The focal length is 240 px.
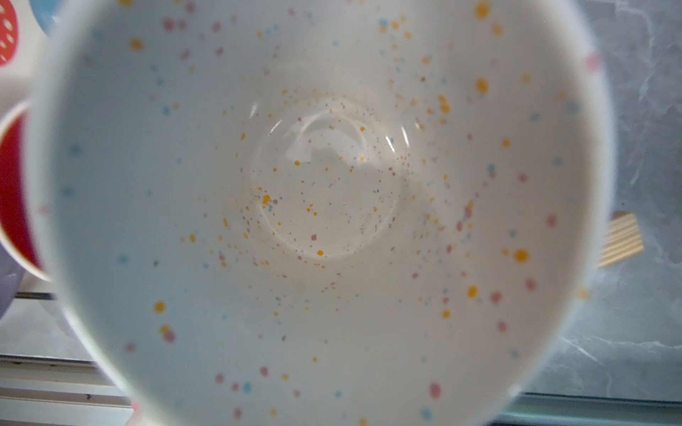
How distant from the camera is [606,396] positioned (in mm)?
203

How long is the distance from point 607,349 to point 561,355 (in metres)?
0.038

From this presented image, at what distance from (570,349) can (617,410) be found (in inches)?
2.65

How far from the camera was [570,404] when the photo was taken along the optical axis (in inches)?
8.09

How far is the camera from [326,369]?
0.067 meters

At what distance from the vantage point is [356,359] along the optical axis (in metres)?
0.069

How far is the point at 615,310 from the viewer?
0.198m

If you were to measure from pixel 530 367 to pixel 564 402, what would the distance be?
0.262m

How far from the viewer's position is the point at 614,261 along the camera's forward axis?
18.0 centimetres

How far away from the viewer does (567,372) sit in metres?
0.203

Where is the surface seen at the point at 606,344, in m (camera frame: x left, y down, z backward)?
(-0.230, 0.109, -0.200)

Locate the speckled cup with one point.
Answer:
[325,184]

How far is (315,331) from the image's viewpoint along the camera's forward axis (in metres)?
0.080

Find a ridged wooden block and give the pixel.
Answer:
(622, 239)

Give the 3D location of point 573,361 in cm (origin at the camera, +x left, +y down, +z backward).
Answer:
(-20.3, 12.3, -20.2)
